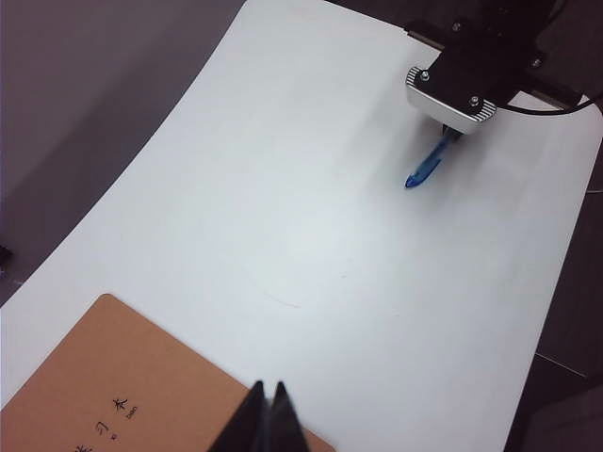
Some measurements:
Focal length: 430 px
Need depth of the pen seen at [424, 168] from the camera. (Unit: meters) 0.439 m.
Does the surface at [8, 143] lie farther from the camera than the surface at [343, 328]? Return a boolean. true
In this picture, how far from the camera is the white table seen at [330, 264] in meters? Somewhere near 0.411 m.
Which of the surface at [294, 379] and the surface at [562, 154] is at the front, depth-wise? The surface at [294, 379] sits closer.
